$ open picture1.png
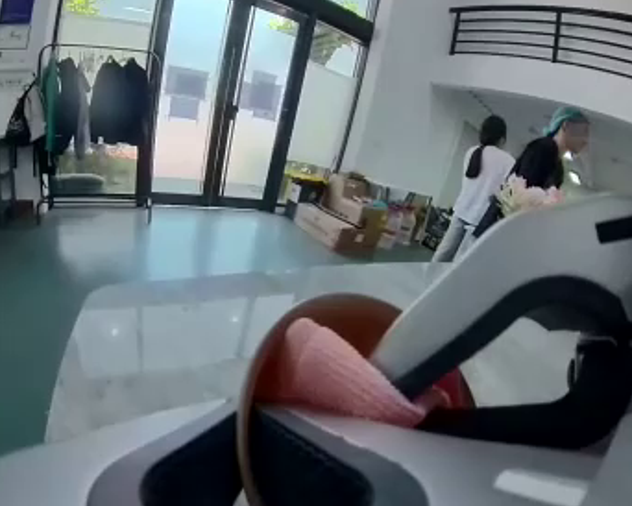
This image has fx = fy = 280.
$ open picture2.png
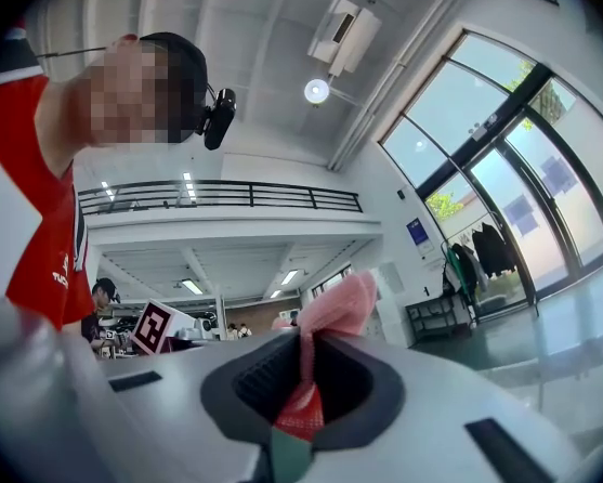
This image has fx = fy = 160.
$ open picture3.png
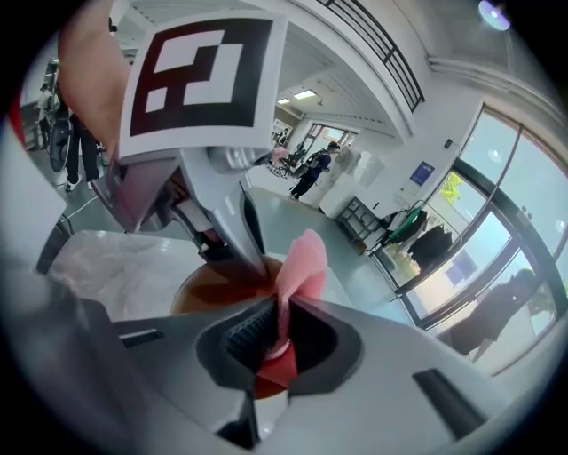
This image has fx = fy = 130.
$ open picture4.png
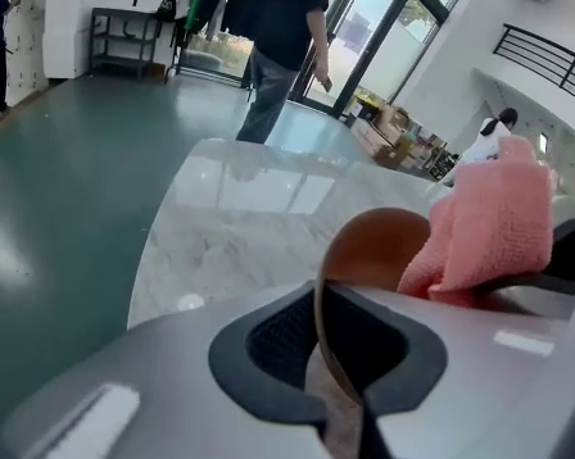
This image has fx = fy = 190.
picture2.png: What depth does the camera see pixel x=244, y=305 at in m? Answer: About 5.87 m.
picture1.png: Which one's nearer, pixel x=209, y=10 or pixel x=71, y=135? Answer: Pixel x=71, y=135 sits closer.
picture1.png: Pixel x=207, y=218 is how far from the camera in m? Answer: Close to 2.71 m.
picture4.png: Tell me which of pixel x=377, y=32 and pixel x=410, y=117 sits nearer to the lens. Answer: Pixel x=377, y=32 is nearer.
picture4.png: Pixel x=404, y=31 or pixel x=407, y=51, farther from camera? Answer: It would be pixel x=407, y=51.
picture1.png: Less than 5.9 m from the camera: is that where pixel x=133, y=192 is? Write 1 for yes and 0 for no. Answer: 1
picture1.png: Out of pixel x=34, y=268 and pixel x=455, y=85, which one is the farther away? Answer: Pixel x=455, y=85, it's more distant.
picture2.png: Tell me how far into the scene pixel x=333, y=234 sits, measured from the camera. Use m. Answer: About 2.83 m from the camera.
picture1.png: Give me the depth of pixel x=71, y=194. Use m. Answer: Pixel x=71, y=194 sits about 2.08 m away.
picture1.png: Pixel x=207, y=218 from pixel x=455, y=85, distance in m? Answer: ~3.90 m
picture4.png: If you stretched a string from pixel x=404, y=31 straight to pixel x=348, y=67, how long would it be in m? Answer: About 1.17 m, straight-line.
